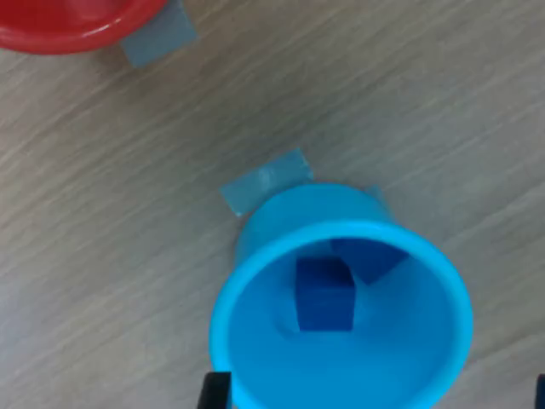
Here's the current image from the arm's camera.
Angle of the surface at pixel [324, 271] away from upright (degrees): 8
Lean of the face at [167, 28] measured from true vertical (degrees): 89
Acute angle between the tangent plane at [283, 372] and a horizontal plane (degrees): 89
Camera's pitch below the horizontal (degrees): 69
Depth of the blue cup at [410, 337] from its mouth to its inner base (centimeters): 6.7
